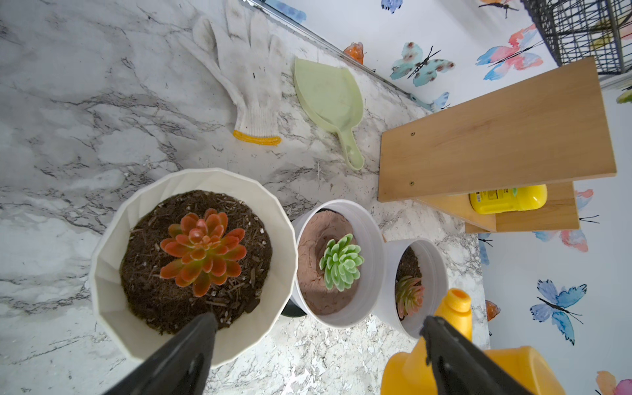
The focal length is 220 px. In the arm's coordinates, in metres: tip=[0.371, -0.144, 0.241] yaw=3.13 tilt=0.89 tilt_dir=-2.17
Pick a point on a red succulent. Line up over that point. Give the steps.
Red succulent: pixel (201, 249)
Spot straight below the gripper: (233, 289)
Offset right in the image ≈ -0.035 m
Offset up in the image ≈ 0.033 m
Image right, in the arm's axes = (cos(yaw), sin(yaw)) = (cos(3.13), sin(3.13)) = (-1.000, 0.012)
Image up, in the arm's axes = (-sin(yaw), cos(yaw)) = (-0.012, -1.000)
Move = offset right × image right + offset up × image up = -0.035 × (-1.000, 0.012) + 0.033 × (-0.012, -1.000) = (0.035, -0.033) m
Goal = tip + move = (0.371, -0.144) + (0.035, -0.033) = (0.406, -0.177) m
Distance to move = √(0.035² + (-0.033)²) = 0.048 m
Lined up to begin with (within 0.02 m)? 0.048 ≥ 0.02, so no
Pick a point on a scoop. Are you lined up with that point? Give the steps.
Scoop: pixel (328, 99)
Spot straight below the gripper: (233, 289)
Offset right in the image ≈ 0.161 m
Offset up in the image ≈ 0.299 m
Image right, in the arm's axes = (cos(yaw), sin(yaw)) = (cos(3.13), sin(3.13)) = (-1.000, 0.012)
Image up, in the arm's axes = (-sin(yaw), cos(yaw)) = (-0.012, -1.000)
Move = offset right × image right + offset up × image up = 0.161 × (-1.000, 0.012) + 0.299 × (-0.012, -1.000) = (-0.165, -0.297) m
Goal = tip + move = (0.371, -0.144) + (-0.165, -0.297) = (0.206, -0.441) m
Distance to move = √((-0.165)² + (-0.297)²) = 0.340 m
Lined up (within 0.02 m)? 0.340 ≥ 0.02, so no
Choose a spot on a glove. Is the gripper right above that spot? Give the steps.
Glove: pixel (246, 78)
Spot straight below the gripper: (233, 289)
Offset right in the image ≈ 0.007 m
Offset up in the image ≈ 0.265 m
Image right, in the arm's axes = (cos(yaw), sin(yaw)) = (cos(3.13), sin(3.13)) = (-1.000, 0.012)
Image up, in the arm's axes = (-sin(yaw), cos(yaw)) = (-0.012, -1.000)
Move = offset right × image right + offset up × image up = 0.007 × (-1.000, 0.012) + 0.265 × (-0.012, -1.000) = (-0.010, -0.265) m
Goal = tip + move = (0.371, -0.144) + (-0.010, -0.265) = (0.361, -0.409) m
Distance to move = √((-0.010)² + (-0.265)²) = 0.265 m
Lined up (within 0.02 m)? 0.265 ≥ 0.02, so no
